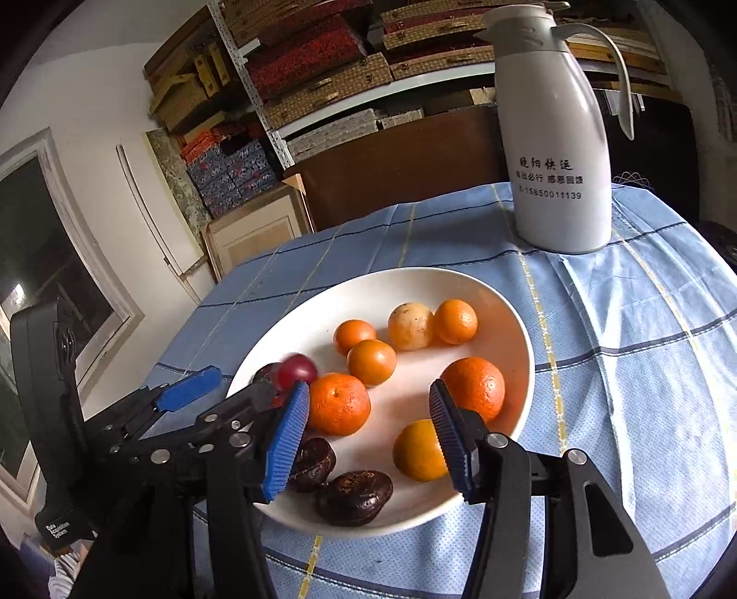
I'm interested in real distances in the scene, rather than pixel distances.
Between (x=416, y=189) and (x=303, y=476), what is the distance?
3.529 ft

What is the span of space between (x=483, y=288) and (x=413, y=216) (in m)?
0.30

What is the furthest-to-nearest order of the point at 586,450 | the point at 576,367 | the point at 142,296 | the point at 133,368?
1. the point at 142,296
2. the point at 133,368
3. the point at 576,367
4. the point at 586,450

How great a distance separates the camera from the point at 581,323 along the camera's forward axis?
7.65 inches

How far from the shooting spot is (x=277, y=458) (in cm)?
7.3

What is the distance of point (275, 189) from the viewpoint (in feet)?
3.58

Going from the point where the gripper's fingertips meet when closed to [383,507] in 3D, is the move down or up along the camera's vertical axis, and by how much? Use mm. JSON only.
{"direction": "down", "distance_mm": 75}

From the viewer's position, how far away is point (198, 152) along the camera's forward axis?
1.13 m

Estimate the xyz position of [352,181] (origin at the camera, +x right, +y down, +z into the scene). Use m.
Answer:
(-0.073, -0.535, 1.063)

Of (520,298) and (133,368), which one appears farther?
(133,368)

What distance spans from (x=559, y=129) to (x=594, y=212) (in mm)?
100

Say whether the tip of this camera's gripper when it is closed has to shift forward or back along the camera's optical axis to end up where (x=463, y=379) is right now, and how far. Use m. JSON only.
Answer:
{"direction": "forward", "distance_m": 0.026}

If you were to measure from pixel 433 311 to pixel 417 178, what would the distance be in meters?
0.91

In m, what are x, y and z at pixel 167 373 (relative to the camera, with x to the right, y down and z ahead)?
(-0.345, 0.102, 0.385)

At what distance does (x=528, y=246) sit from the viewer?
30.5 centimetres

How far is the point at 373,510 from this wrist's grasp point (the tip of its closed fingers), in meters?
0.07

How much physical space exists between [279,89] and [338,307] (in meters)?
1.04

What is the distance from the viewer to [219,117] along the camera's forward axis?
1.07m

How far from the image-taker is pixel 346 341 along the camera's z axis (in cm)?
24.2

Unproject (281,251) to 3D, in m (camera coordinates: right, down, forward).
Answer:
(-0.197, -0.137, 0.597)

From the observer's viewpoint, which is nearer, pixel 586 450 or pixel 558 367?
pixel 586 450

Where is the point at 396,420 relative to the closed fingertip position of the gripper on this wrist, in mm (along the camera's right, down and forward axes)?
(18, 42, 67)

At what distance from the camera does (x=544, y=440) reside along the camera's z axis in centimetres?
14.6

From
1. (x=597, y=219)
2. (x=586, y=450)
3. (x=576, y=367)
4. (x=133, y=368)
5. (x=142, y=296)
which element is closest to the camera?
(x=586, y=450)

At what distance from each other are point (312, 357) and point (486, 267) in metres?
0.22

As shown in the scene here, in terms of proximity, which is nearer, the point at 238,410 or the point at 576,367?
the point at 238,410

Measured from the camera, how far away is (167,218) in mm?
1121
